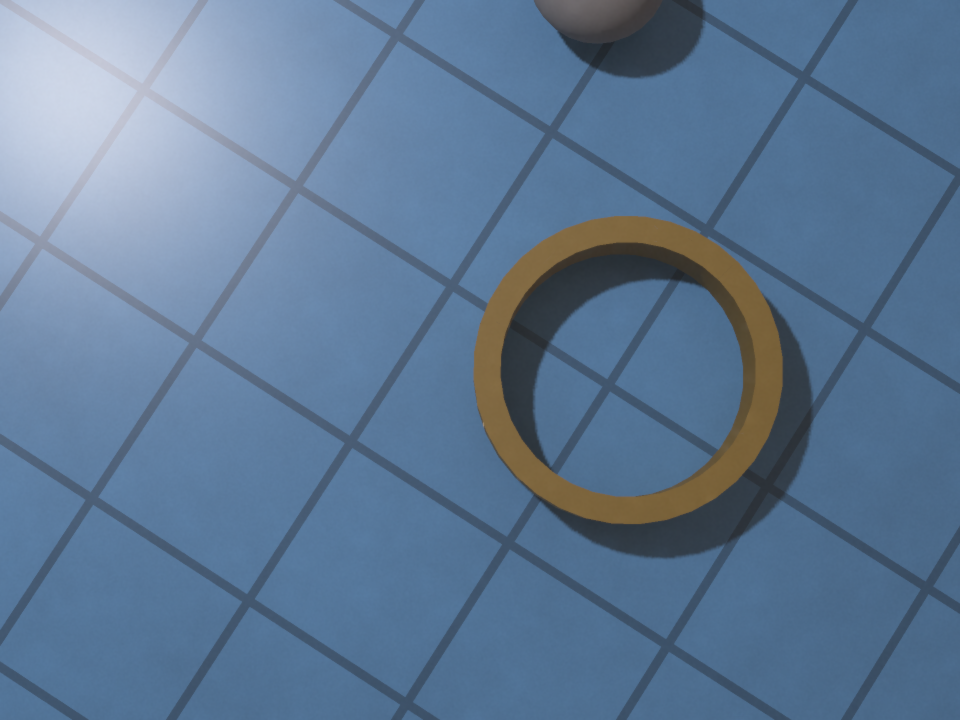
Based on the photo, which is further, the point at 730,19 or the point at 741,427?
the point at 730,19

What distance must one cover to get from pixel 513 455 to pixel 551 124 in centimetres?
10.9

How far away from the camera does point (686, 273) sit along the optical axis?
516mm

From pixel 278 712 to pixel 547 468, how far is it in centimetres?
11.3

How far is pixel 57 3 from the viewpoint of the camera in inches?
20.65

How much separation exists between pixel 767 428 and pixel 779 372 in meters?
0.017

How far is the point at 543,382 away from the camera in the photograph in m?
0.514

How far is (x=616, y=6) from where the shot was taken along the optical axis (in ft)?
1.599

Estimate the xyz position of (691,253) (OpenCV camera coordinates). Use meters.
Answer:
(0.063, -0.032, 0.493)

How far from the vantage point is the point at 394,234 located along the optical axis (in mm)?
518

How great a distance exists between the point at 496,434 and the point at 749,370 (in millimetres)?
80

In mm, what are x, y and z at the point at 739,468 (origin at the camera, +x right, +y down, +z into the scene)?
(77, 32, 488)

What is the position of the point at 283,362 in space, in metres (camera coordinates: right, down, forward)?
(-0.061, 0.001, 0.515)

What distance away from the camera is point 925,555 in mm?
509

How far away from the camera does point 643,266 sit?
517 mm

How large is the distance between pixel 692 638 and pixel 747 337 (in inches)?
3.71

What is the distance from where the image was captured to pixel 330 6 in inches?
20.64

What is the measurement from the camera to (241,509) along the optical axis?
0.511 m

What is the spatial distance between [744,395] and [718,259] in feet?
0.146
